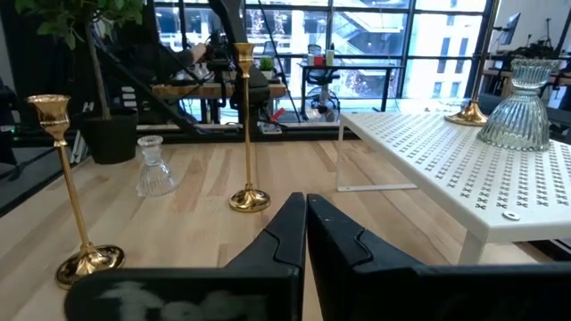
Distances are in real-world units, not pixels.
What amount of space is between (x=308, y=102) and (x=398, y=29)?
1.361 m

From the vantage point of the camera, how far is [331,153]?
679 millimetres

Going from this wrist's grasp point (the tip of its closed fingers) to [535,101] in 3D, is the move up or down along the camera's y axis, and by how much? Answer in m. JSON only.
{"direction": "up", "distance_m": 0.083}

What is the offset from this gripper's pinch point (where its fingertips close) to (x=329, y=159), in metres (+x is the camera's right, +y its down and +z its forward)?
(0.091, -0.021, 0.540)

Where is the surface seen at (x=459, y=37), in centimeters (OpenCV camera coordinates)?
(211.3, -149.1, 344.3)

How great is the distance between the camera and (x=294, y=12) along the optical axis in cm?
314.0

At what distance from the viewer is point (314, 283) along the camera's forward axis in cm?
30.8

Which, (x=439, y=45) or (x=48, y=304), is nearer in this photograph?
(x=48, y=304)

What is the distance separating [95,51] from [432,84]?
3821mm

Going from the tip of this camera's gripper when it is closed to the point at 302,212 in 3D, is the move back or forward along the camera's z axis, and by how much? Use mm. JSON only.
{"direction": "back", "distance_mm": 24}

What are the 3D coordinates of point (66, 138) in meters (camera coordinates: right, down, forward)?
(-0.512, -0.051, 0.669)

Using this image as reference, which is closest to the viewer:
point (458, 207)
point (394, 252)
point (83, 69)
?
point (394, 252)

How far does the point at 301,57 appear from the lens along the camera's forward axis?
3295 mm

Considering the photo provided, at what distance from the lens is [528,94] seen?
0.308 metres

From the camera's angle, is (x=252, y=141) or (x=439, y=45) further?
(x=439, y=45)

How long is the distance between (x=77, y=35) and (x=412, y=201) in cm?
70.4

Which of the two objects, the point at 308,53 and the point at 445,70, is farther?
the point at 445,70

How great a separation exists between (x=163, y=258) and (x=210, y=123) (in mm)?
540

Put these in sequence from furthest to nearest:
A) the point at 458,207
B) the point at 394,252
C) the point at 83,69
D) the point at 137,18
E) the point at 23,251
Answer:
1. the point at 83,69
2. the point at 137,18
3. the point at 23,251
4. the point at 458,207
5. the point at 394,252

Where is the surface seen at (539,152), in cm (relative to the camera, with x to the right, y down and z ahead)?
(27.3, -0.9, 30.5)

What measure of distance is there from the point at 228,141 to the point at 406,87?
3395 millimetres

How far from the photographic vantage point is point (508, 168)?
26.2 centimetres

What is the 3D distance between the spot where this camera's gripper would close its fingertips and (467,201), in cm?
15.0

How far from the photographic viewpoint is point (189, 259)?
343 millimetres

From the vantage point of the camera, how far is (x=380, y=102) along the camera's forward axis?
3.445 meters

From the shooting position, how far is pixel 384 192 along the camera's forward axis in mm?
505

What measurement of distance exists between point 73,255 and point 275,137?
51.1cm
